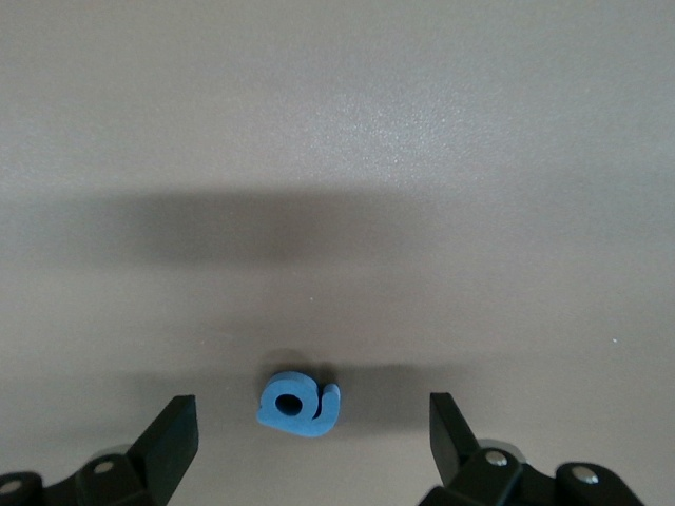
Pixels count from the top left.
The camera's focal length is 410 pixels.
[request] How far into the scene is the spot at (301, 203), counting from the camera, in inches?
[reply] The spot at (301, 203) lies at roughly 6.3 inches from the camera.
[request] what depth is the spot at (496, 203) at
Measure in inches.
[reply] The depth of the spot at (496, 203) is 6.4 inches.
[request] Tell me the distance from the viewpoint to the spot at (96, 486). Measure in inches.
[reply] Judging by eye, the spot at (96, 486) is 3.8 inches from the camera.
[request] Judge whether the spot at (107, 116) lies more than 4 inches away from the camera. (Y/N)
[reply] Y
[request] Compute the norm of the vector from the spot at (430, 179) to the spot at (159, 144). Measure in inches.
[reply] The 3D distance between the spot at (430, 179) and the spot at (159, 144) comes to 4.1 inches.
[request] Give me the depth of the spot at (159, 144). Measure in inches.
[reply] The spot at (159, 144) lies at roughly 6.1 inches from the camera.
